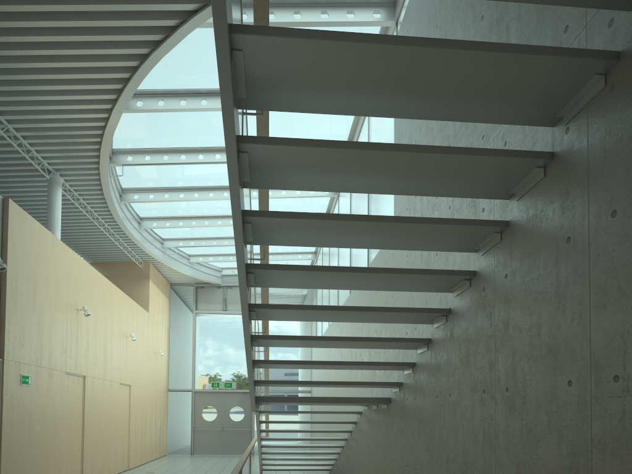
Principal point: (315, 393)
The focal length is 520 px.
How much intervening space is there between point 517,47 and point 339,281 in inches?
71.6

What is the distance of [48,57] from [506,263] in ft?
18.9

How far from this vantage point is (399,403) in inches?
216

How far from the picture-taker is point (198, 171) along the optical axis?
9.98 m

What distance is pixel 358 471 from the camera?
796 centimetres

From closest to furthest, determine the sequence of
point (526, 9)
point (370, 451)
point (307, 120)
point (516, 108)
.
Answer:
point (516, 108), point (526, 9), point (370, 451), point (307, 120)

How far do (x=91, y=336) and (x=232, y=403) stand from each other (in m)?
7.97

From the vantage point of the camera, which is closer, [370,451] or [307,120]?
[370,451]

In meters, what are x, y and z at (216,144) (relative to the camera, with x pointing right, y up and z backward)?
(-1.69, 4.26, -8.94)

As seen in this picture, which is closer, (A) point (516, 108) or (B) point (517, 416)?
(A) point (516, 108)

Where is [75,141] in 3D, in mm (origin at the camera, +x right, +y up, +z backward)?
(-3471, 3652, -7571)

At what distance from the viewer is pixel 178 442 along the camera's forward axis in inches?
679

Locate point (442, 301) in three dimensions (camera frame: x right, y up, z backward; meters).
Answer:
(1.00, 0.73, -4.16)

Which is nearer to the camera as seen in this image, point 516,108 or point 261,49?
point 261,49

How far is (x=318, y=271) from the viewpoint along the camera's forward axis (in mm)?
3394

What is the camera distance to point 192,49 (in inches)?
255

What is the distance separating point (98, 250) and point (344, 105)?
12.4 meters

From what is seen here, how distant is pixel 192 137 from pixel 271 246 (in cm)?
665

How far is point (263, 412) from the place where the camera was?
7605 mm

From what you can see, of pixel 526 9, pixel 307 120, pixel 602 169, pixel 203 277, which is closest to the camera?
pixel 602 169

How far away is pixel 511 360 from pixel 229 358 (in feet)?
49.6

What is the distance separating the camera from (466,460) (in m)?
3.60

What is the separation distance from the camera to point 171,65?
6.77m
